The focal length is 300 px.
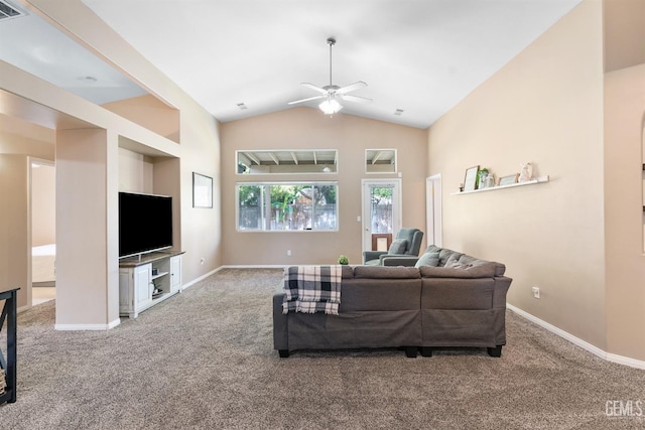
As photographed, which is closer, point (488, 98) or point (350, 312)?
point (350, 312)

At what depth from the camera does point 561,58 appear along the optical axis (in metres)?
2.97

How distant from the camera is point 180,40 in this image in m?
3.68

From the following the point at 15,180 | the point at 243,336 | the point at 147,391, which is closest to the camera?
the point at 147,391

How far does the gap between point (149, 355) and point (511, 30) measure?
4814mm

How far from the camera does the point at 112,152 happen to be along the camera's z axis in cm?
346

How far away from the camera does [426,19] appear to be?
124 inches

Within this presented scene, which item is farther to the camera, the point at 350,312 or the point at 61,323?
the point at 61,323

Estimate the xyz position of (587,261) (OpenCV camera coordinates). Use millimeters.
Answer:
(2370, 415, 2719)

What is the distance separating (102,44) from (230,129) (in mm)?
3712

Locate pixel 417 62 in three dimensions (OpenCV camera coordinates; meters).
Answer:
(1.28, -2.05, 4.09)

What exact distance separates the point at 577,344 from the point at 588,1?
3054 mm

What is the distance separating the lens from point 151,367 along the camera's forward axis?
8.23 feet

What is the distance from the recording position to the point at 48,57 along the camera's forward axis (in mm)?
3379

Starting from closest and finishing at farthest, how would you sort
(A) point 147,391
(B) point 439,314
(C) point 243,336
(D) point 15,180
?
(A) point 147,391 → (B) point 439,314 → (C) point 243,336 → (D) point 15,180

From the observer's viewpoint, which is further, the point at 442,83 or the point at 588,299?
the point at 442,83

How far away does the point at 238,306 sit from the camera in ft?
13.5

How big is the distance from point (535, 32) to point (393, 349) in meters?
3.57

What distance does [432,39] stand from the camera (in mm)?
3498

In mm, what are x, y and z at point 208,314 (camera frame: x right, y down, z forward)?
(-1437, 1253, 3811)

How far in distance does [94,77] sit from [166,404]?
13.2ft

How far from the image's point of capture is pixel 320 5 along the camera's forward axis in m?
3.14

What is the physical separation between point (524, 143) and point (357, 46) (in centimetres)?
236
